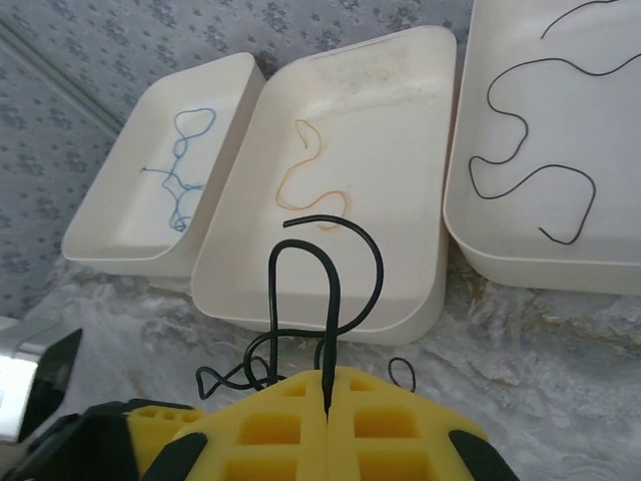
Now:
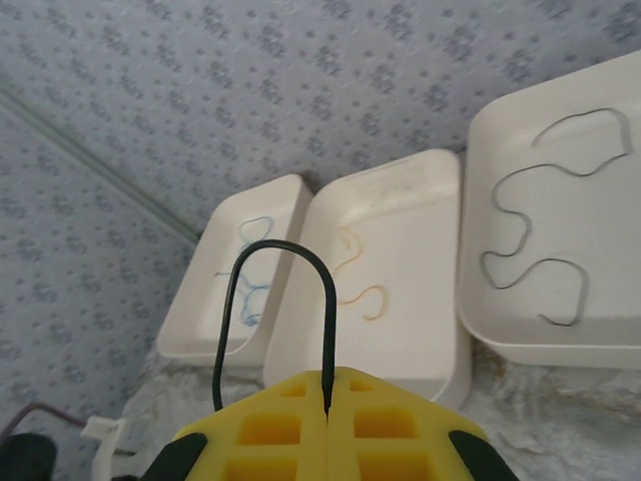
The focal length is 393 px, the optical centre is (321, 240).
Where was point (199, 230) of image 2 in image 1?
[125, 120]
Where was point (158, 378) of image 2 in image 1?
[67, 287]
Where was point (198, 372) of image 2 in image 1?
[115, 282]
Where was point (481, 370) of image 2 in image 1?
[454, 291]
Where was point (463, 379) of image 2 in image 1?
[438, 299]
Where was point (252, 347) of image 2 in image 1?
[178, 253]
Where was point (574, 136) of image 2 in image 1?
[593, 29]
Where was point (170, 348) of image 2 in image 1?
[79, 252]
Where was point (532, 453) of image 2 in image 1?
[507, 385]
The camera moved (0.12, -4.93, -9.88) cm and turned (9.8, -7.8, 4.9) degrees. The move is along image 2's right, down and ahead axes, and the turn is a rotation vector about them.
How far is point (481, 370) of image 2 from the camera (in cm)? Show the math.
Match in image 1: (454, 291)
Lens distortion: small
With the camera's turn undone = (454, 291) rotated by (-9.8, 7.8, -4.9) degrees = (531, 352)
Disparity in x = 531 − 481 = 50 px
Pixels from centre = 531 − 321 = 210 px
Depth = (focal length × move right − pixels from centre × move ahead) / disparity = (393 × 0.12 − 210 × (-9.88)) / 50 = (47.16 − (-2074.8)) / 50 = 2121.96 / 50 = 42.4 cm
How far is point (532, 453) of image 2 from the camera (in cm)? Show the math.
Match in image 1: (507, 385)
Lens distortion: small
With the camera's turn undone = (507, 385) rotated by (-9.8, 7.8, -4.9) degrees = (615, 462)
Disparity in x = 615 − 532 = 83 px
Pixels from centre = 615 − 321 = 294 px
Depth = (focal length × move right − pixels from centre × move ahead) / disparity = (393 × 0.12 − 294 × (-9.88)) / 83 = (47.16 − (-2904.72)) / 83 = 2951.88 / 83 = 35.6 cm
